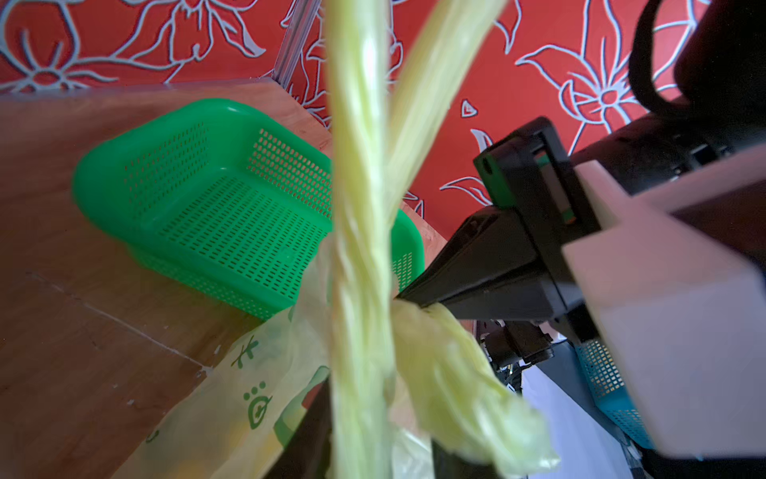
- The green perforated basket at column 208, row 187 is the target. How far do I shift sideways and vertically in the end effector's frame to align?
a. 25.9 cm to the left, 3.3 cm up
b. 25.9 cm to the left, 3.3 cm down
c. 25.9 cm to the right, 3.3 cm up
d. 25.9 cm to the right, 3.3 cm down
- b
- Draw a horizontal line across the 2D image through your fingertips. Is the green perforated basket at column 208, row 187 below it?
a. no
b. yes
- a
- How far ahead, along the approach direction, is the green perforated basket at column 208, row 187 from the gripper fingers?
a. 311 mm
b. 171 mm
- a
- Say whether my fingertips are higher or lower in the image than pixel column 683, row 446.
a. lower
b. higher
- b
